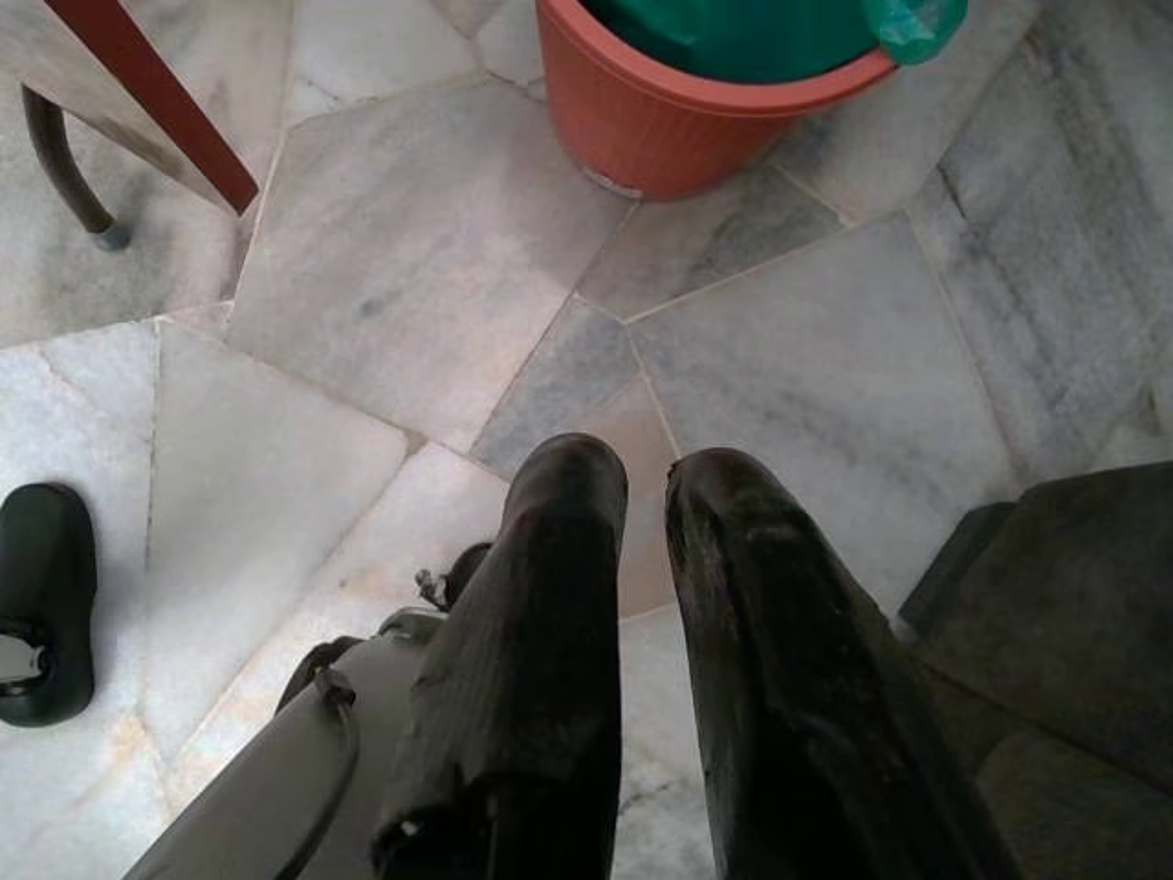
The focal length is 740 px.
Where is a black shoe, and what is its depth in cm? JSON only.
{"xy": [46, 530], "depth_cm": 58.4}
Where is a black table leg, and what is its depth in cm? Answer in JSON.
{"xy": [92, 209], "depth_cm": 56.4}
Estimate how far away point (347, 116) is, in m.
0.631
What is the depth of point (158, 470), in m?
0.612
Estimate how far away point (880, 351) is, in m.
0.671
